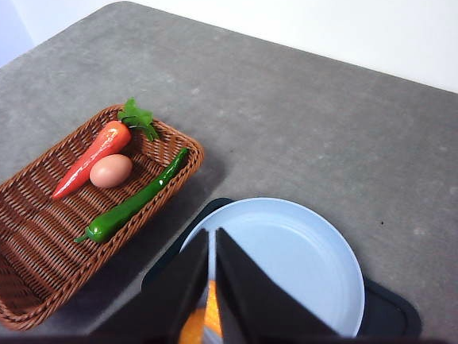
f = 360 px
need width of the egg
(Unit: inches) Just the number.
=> 2.1
